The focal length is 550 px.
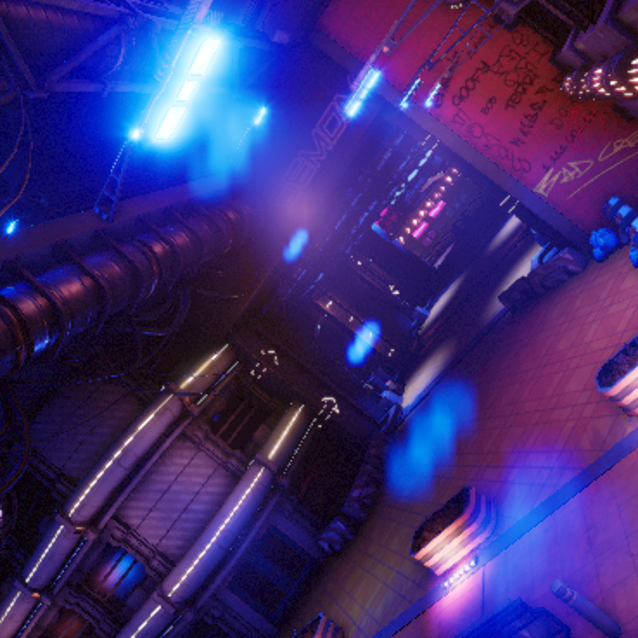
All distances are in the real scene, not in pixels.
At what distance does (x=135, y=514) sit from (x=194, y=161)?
581 inches

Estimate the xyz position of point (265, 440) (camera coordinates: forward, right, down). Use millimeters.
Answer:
(25164, -2389, 5332)

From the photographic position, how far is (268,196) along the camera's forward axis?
23573 mm

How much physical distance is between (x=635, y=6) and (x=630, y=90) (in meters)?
1.89

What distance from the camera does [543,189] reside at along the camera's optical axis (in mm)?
18522

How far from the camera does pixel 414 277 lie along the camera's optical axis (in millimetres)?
51286

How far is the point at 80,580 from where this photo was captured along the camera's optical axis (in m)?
24.1

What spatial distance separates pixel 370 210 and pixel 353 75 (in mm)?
8057

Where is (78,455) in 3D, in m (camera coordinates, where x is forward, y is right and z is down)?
(21.60, -9.17, 5.14)

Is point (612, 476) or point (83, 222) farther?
point (83, 222)

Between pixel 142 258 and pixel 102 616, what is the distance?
16.9 m

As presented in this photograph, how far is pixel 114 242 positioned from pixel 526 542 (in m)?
12.3

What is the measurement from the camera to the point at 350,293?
39.7m

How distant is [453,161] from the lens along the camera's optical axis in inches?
828

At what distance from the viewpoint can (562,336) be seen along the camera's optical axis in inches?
658

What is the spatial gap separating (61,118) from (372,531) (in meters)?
22.5

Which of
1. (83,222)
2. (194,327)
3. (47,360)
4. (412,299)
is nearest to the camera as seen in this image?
(47,360)

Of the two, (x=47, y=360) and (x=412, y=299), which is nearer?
(x=47, y=360)

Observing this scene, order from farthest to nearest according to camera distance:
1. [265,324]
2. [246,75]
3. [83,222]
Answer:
[265,324], [246,75], [83,222]

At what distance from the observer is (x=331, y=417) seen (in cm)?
2698

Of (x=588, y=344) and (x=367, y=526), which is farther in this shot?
(x=367, y=526)

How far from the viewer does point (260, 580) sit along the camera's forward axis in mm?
22243

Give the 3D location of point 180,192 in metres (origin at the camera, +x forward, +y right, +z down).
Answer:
(19.04, -4.80, -4.44)
